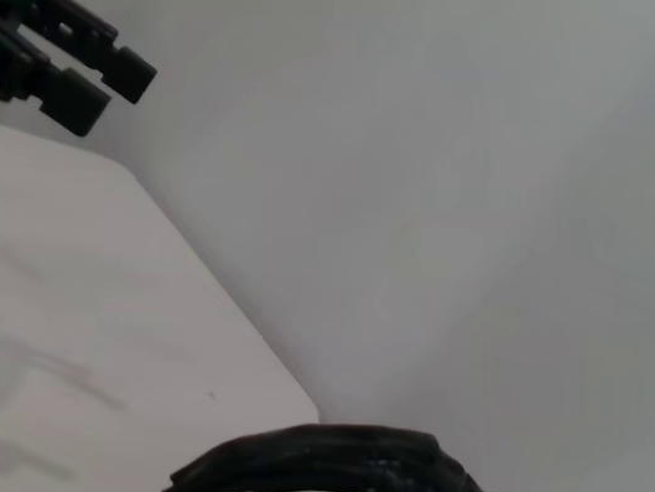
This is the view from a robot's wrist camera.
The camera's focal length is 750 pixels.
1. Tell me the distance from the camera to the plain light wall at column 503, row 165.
Maybe 49.0 cm.
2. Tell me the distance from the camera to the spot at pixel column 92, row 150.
Maybe 83.5 cm.
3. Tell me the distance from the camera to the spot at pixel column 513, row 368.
Maybe 46.2 cm.
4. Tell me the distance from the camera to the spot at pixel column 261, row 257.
Maybe 62.8 cm.
